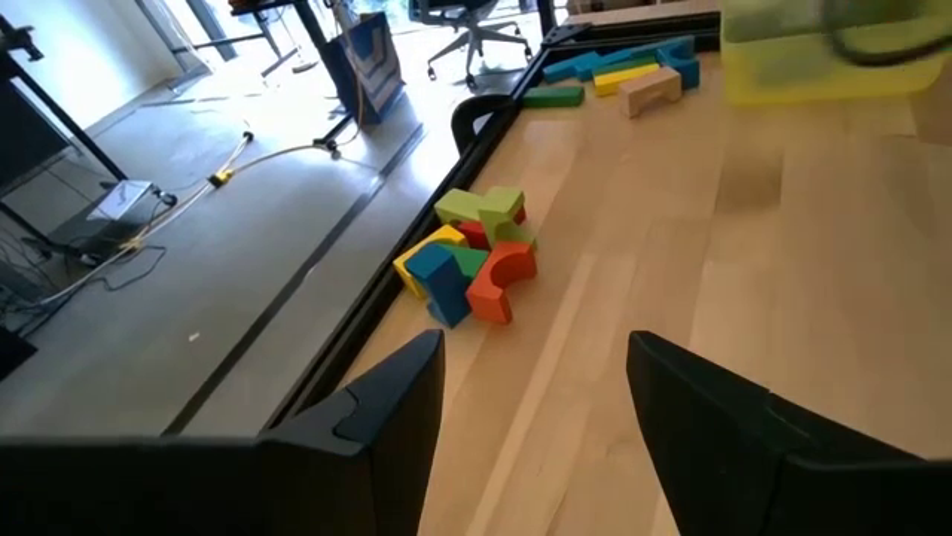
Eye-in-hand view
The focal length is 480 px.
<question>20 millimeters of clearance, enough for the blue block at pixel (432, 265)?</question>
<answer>No</answer>
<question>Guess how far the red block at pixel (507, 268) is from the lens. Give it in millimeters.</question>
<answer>389 millimeters</answer>
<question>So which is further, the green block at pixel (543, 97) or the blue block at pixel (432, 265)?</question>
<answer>The green block</answer>
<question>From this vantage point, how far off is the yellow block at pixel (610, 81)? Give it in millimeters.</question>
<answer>573 millimeters</answer>
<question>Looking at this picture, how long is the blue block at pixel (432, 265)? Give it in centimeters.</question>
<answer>6.6 centimeters</answer>
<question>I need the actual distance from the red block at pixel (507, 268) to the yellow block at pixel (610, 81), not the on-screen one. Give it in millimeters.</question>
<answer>320 millimeters</answer>
